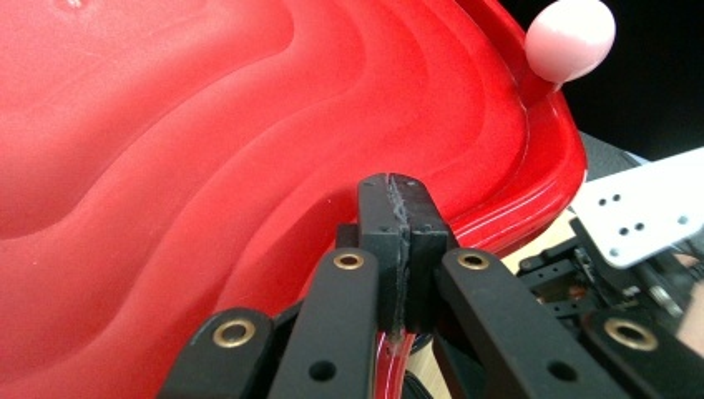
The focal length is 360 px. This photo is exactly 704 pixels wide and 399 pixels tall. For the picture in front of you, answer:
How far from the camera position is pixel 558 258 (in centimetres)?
25.5

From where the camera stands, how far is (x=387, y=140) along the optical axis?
0.434ft

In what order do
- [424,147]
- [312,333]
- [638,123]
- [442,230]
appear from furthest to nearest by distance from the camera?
[638,123]
[424,147]
[442,230]
[312,333]

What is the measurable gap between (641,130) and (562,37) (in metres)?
1.24

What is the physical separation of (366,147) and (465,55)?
70 millimetres

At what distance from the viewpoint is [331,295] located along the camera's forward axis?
6.3cm

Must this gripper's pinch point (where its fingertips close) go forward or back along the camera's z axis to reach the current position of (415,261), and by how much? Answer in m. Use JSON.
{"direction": "back", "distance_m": 0.033}

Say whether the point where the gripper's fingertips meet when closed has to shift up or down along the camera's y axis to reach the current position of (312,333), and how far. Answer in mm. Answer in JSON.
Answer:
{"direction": "down", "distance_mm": 19}

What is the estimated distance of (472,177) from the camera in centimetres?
13.7

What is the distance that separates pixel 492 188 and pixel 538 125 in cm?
3.9

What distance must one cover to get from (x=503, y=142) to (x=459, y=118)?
0.070 ft

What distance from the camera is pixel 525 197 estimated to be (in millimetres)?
120

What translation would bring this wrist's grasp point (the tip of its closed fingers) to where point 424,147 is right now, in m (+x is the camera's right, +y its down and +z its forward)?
(0.017, -0.022, 0.025)

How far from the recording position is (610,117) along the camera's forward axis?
3.649ft

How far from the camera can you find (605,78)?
1.03 m

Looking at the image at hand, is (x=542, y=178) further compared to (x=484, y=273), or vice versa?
(x=542, y=178)

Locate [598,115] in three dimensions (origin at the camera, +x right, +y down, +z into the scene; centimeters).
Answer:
(77.9, -26.6, 113.1)

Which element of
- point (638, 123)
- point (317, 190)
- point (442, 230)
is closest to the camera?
point (442, 230)

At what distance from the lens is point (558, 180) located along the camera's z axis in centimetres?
12.3

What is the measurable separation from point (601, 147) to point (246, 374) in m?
1.60

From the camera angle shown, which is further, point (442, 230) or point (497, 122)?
point (497, 122)

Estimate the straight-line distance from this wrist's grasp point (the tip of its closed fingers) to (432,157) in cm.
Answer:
3.6

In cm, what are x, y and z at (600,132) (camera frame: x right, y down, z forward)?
(81.5, -22.2, 117.6)

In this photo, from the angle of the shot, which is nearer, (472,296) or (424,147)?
(472,296)

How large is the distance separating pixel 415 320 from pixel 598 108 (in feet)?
4.31

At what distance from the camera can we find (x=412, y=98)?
14.2 centimetres

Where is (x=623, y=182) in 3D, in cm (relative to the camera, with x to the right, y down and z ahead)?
(14.2, -0.9, 18.7)
